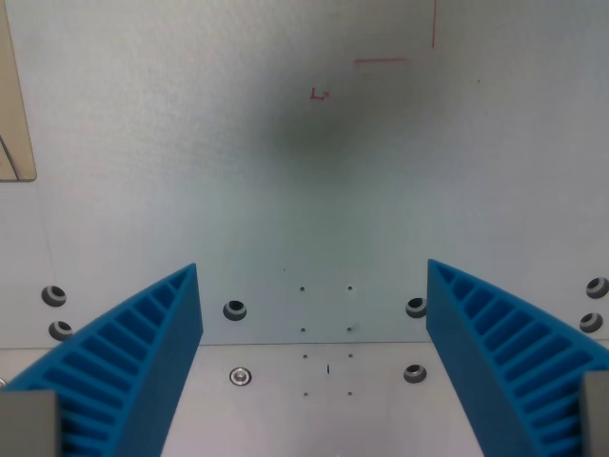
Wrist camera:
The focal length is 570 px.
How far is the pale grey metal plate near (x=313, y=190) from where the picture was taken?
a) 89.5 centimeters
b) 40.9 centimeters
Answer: b
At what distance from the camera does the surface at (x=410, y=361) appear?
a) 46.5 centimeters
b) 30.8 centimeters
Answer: a
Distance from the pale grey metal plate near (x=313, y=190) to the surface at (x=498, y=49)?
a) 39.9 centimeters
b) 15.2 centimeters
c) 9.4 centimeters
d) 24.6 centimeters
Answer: b
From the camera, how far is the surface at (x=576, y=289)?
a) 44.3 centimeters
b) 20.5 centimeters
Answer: a
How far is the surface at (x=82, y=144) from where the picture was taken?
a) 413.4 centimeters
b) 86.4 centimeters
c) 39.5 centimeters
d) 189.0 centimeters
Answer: c
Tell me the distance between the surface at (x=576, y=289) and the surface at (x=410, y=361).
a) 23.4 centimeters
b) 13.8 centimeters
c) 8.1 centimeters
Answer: b
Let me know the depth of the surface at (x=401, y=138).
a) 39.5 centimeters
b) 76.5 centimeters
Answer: a
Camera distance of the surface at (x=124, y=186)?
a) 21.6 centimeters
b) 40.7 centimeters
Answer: b
